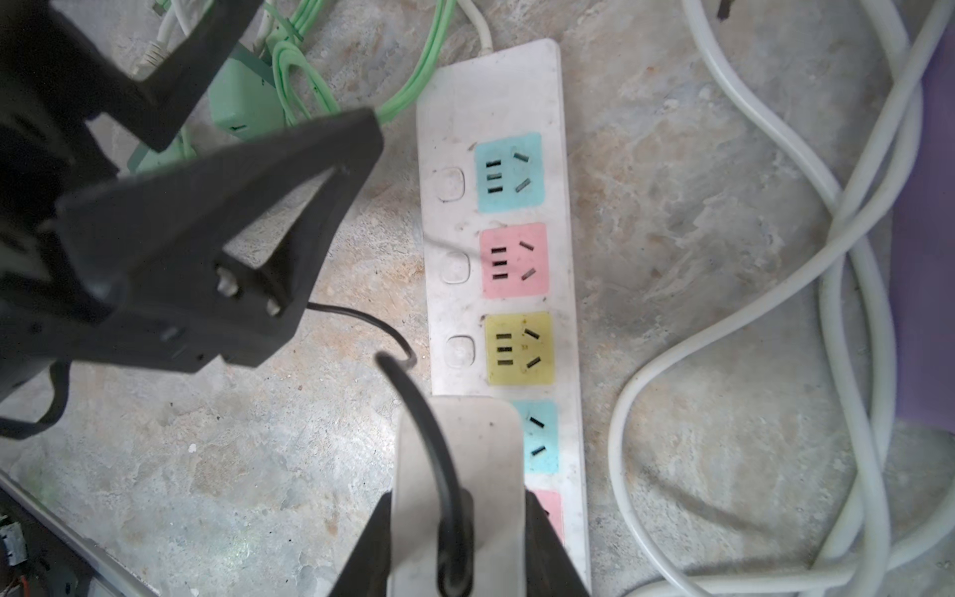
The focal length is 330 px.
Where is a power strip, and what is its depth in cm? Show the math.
Location: (492, 144)
Opposite edges: (429, 320), (575, 312)
Span in the image = sqrt((575 - 429)^2 + (320 - 312)^2) = 146 px
True span ≈ 7.7 cm
Depth = focal length * true span / span in the image = 330 * 7.7 / 146 = 17.4 cm
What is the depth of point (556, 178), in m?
0.167
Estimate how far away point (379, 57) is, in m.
0.225
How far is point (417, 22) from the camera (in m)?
0.218
